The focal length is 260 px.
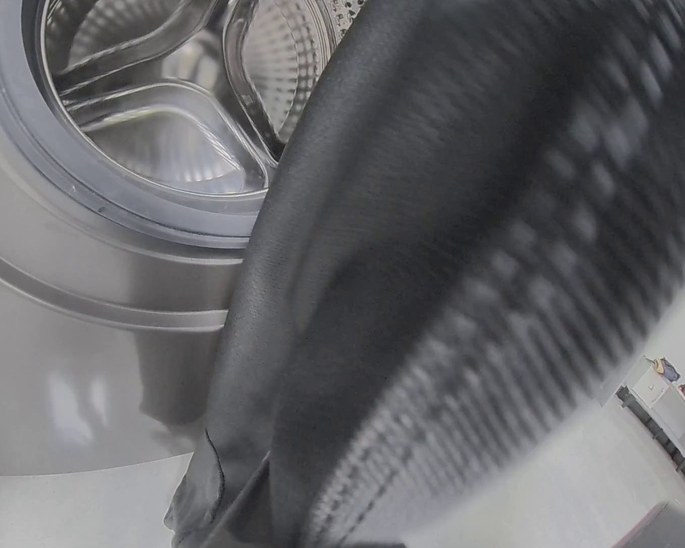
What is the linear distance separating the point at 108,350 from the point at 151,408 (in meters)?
0.087

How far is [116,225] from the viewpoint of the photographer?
0.114 metres

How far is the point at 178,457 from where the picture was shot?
0.243 meters

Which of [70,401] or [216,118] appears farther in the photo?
[216,118]

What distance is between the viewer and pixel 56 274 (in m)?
0.098

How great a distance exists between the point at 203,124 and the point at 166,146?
6.9 centimetres

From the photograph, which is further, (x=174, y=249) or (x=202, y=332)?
(x=202, y=332)

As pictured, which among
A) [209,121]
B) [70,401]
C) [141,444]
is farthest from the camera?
[209,121]

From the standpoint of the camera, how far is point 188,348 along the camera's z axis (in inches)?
7.11

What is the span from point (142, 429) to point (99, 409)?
2.31 inches

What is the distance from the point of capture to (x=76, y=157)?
0.089 meters

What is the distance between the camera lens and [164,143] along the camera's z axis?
1.053 ft

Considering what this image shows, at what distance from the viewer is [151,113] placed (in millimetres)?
293

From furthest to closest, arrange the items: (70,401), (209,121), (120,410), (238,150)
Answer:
(238,150), (209,121), (120,410), (70,401)

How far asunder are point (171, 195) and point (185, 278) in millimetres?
68

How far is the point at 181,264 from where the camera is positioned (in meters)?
0.152

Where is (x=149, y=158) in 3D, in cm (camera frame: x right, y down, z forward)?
(-27.6, -18.1, 31.1)

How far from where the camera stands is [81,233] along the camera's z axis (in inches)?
4.01

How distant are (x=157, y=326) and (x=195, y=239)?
0.230ft

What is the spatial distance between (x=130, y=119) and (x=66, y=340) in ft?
1.119

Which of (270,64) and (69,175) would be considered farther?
(270,64)

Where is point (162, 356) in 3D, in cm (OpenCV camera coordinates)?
(-14.0, 6.2, 16.8)

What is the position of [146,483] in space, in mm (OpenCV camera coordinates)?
(-230, 252, 200)
